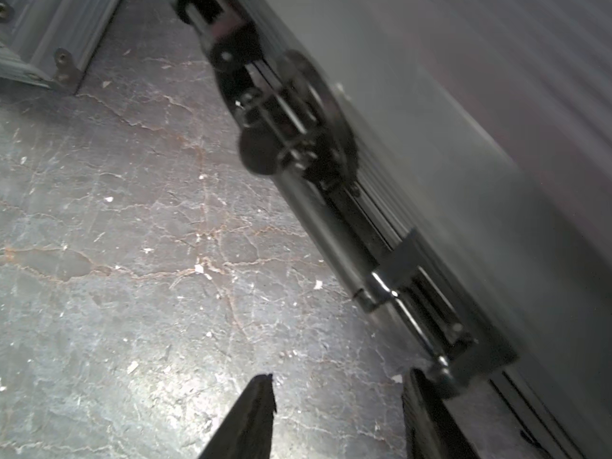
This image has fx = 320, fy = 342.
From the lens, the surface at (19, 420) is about 179 mm away.
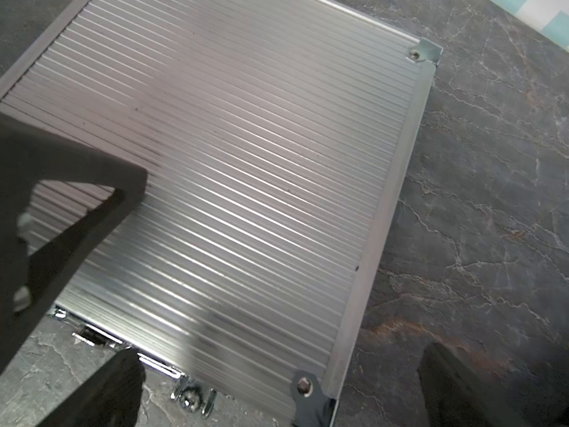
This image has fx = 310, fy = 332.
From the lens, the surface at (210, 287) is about 134 mm away.
